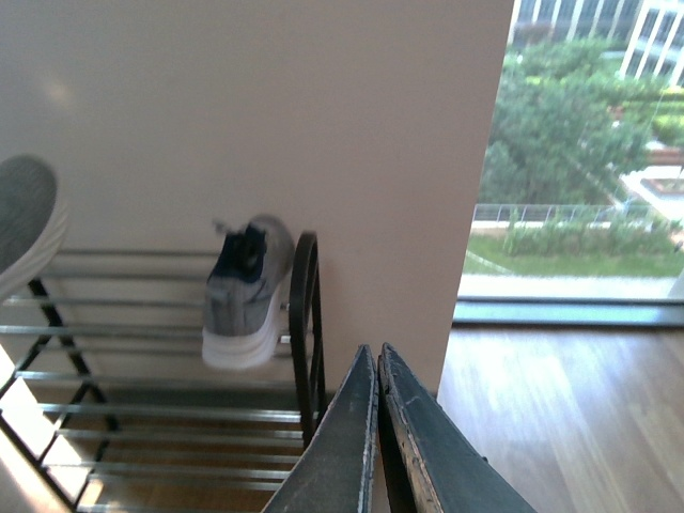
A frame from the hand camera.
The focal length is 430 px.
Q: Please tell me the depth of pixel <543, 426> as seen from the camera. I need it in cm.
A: 101.9 centimeters.
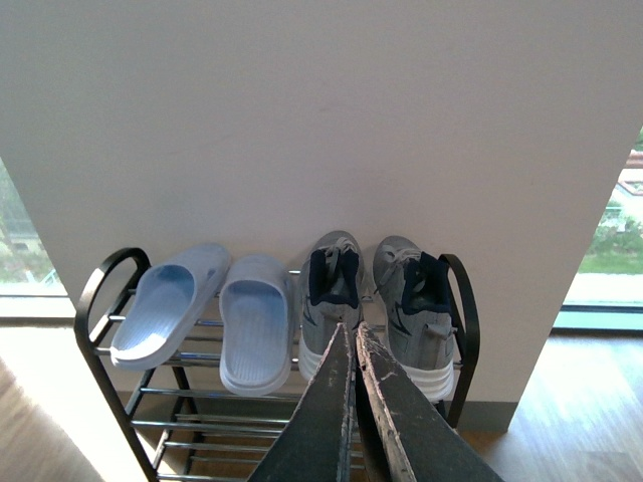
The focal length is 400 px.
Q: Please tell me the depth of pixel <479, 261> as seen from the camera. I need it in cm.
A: 65.1 centimeters.
